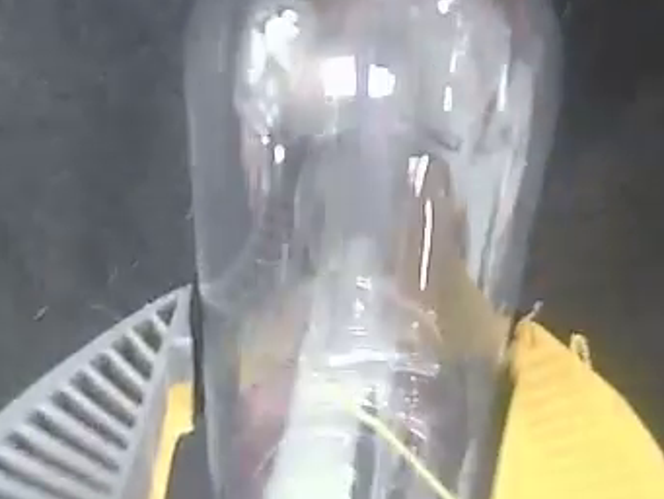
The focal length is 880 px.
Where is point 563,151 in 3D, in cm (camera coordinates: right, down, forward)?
(4.3, -1.8, 16.4)

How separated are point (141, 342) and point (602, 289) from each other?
10.4 centimetres

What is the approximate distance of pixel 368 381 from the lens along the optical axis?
0.361 feet

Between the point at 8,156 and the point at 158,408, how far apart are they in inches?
2.67

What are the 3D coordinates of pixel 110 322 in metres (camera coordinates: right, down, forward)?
(-0.044, 0.015, 0.177)

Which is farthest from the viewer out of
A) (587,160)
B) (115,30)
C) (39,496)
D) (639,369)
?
(639,369)

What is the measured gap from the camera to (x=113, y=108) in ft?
0.493

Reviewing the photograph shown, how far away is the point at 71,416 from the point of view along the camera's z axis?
103 mm

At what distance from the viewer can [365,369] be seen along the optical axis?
0.110 metres

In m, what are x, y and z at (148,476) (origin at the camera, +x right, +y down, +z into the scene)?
(-0.021, 0.026, 0.102)

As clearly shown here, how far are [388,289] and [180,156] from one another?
0.213 feet

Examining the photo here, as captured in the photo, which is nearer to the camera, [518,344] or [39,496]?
[39,496]

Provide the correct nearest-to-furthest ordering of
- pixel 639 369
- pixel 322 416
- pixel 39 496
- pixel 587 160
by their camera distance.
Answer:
pixel 39 496 → pixel 322 416 → pixel 587 160 → pixel 639 369

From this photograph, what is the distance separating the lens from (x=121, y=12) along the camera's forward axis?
14.1 cm

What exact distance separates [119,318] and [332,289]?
83 mm

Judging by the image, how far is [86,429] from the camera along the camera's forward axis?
101mm

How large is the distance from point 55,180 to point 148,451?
0.232 ft

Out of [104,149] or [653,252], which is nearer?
[104,149]

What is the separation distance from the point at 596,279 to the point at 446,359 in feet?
0.271

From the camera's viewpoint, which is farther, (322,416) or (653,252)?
(653,252)

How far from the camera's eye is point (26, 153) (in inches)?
6.06

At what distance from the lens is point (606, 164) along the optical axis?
167 mm

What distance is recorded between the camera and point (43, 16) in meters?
0.140
